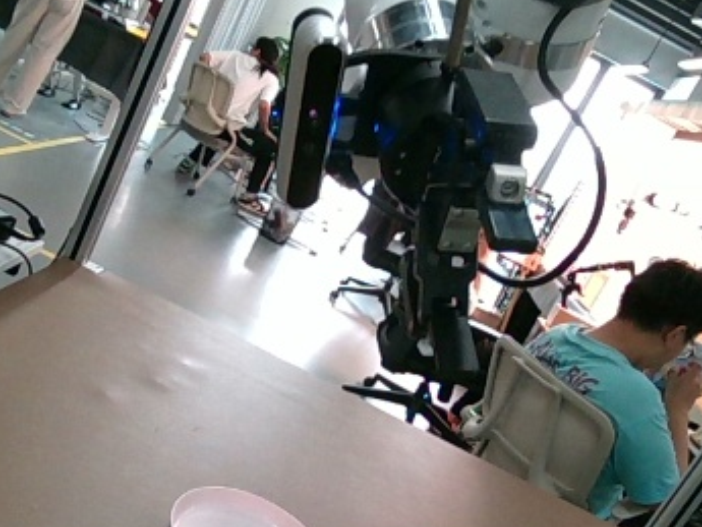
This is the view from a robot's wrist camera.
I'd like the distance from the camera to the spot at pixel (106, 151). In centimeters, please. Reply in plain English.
It's 145.3 cm away.
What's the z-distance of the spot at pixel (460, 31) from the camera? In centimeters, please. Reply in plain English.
It's 45.1 cm away.
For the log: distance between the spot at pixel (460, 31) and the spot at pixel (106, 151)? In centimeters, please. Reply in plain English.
Estimated: 112.6 cm.
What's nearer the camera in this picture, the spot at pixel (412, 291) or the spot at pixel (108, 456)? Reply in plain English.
The spot at pixel (412, 291).
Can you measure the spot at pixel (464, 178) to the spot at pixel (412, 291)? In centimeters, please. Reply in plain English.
Straight line: 8.7 cm.
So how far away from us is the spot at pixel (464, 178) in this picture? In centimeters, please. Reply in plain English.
Roughly 43.5 cm.
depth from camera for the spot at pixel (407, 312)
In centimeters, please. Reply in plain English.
49.4 cm from the camera.
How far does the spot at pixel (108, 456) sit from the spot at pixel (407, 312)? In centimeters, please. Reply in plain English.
That's roughly 56.0 cm.
